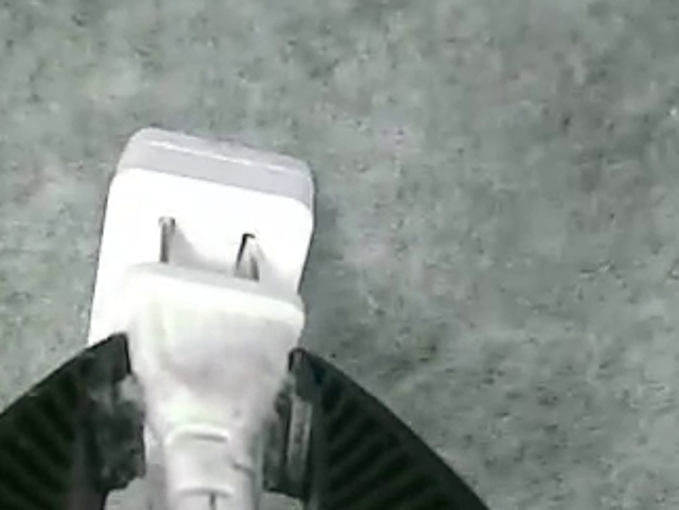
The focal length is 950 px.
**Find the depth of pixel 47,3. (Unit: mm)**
142 millimetres.

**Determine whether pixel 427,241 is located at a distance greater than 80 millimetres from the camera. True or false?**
True.

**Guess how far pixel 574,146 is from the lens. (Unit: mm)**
165 millimetres.

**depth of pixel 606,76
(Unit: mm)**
160 millimetres.

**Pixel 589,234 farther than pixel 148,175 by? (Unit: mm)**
37 millimetres.

